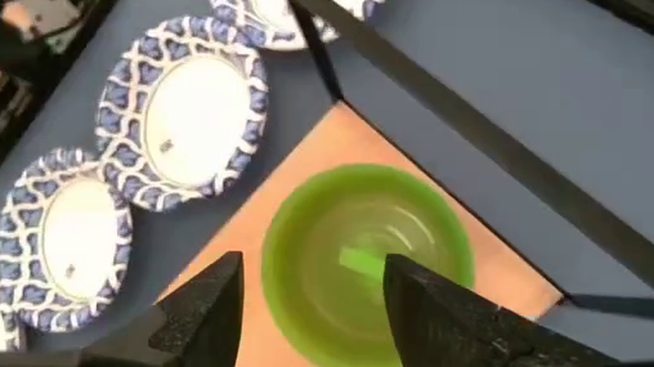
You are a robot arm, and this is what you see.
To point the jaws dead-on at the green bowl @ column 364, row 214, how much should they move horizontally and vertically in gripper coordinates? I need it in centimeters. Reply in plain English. Aligning the claw with the green bowl @ column 364, row 214 in the end effector's frame takes 4.6 cm right and 4.4 cm down.
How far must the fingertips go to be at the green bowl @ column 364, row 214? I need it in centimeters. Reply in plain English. The gap from the gripper tips to the green bowl @ column 364, row 214 is around 15.8 cm.
